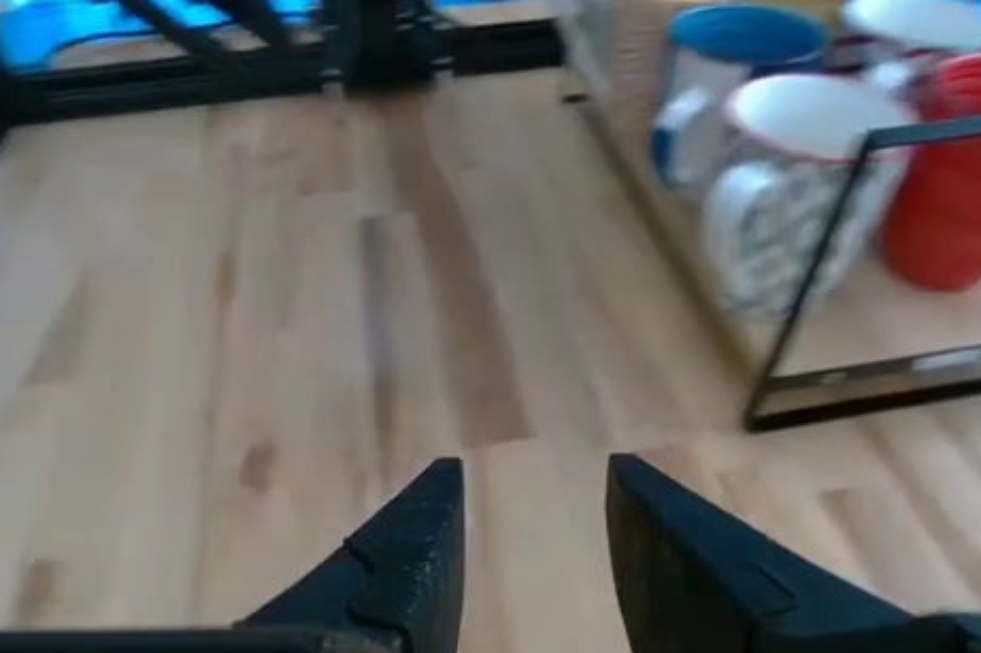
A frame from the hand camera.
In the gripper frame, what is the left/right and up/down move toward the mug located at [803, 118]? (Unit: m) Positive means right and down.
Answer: [+0.142, -0.052]
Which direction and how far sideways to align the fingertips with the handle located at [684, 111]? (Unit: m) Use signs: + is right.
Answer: +0.106
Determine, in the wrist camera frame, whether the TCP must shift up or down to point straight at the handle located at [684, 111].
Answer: up
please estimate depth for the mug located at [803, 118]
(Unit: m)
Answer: 0.318
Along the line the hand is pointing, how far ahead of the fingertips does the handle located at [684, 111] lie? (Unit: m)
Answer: 0.309
